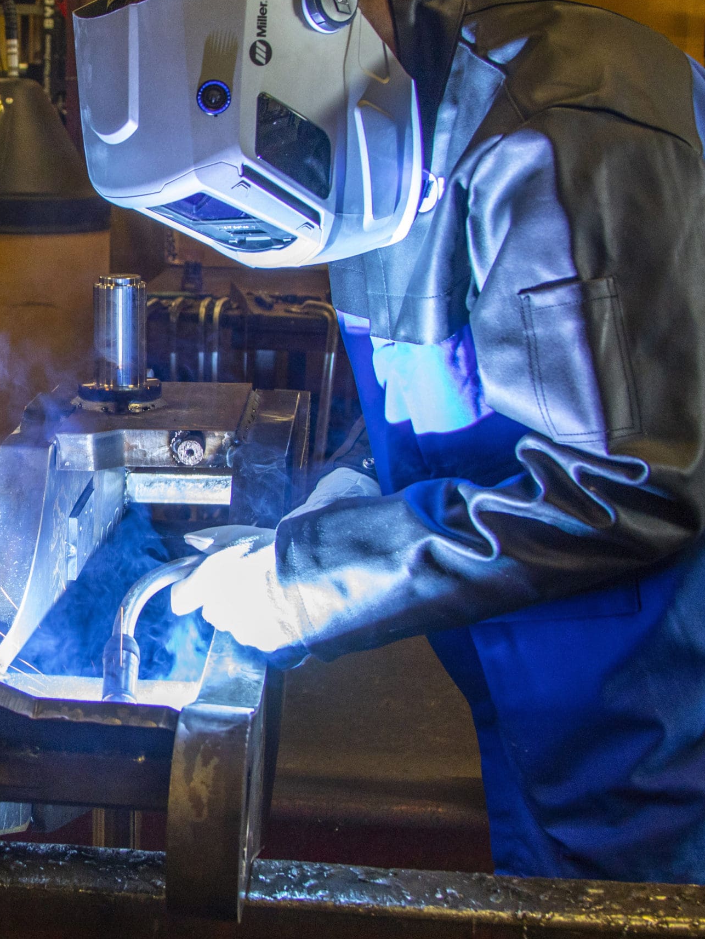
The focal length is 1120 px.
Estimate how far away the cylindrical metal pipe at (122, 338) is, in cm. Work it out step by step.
Edge pixels: (119, 275), (119, 388)
Actual span ~ 14.9 cm
Span in the image = 388 - 275 = 113 px
Distance = focal length * actual span / span in the image = 1120 * 14.9 / 113 = 147.7 cm
